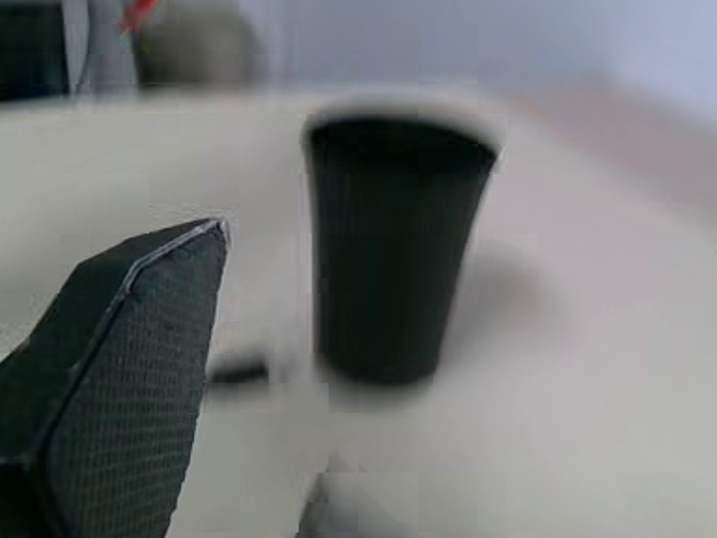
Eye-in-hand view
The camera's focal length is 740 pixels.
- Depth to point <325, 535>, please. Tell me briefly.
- Estimated at 231 mm.
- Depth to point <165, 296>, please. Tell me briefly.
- Estimated at 81 mm.
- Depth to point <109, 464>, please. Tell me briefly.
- Estimated at 69 mm.
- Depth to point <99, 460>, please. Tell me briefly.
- Estimated at 67 mm.
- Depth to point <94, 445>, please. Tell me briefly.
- Estimated at 66 mm.
